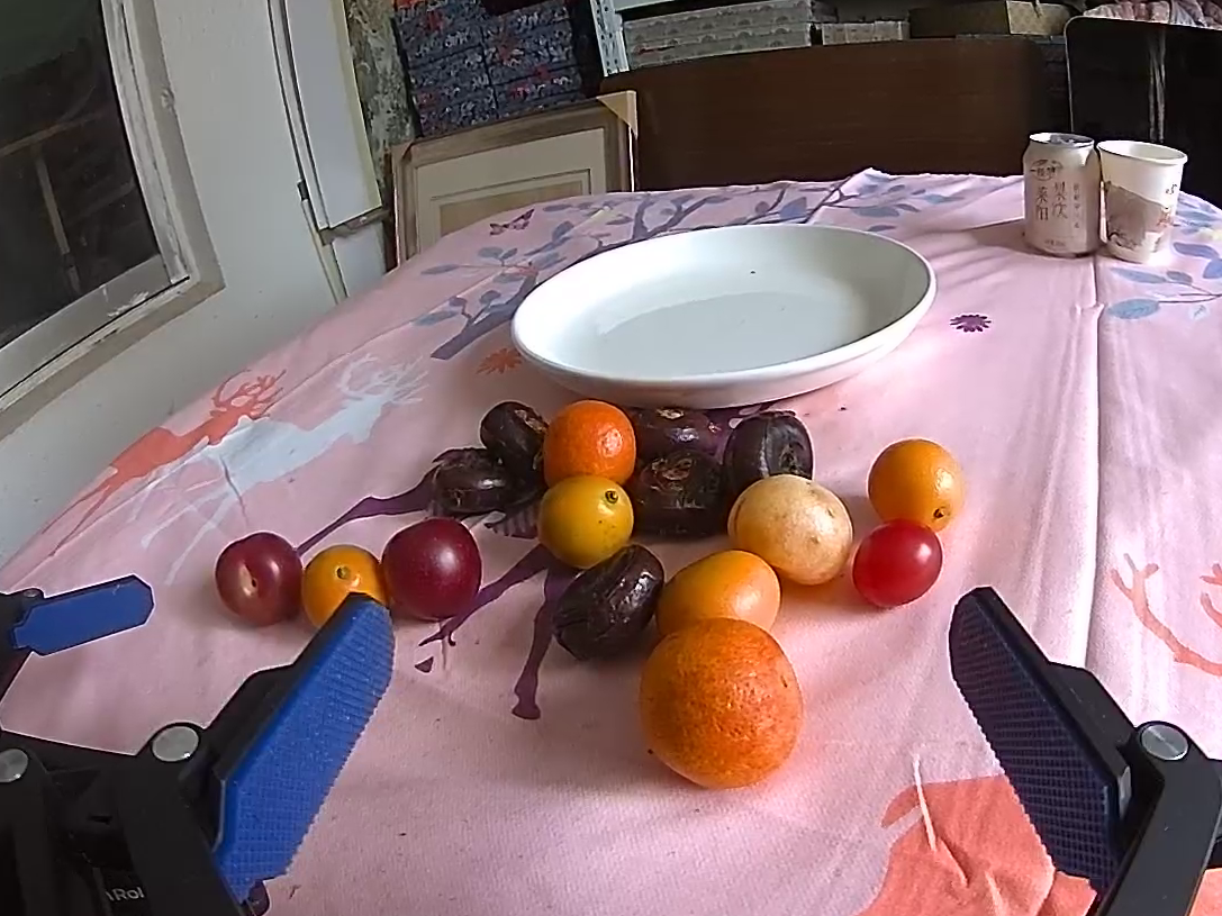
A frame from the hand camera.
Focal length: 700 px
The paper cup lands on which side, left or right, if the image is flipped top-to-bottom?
right

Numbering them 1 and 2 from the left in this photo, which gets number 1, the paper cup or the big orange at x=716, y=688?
the big orange

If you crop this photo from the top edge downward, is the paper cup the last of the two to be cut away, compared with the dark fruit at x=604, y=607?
no

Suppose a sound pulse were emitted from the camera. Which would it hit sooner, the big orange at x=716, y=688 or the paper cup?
the big orange

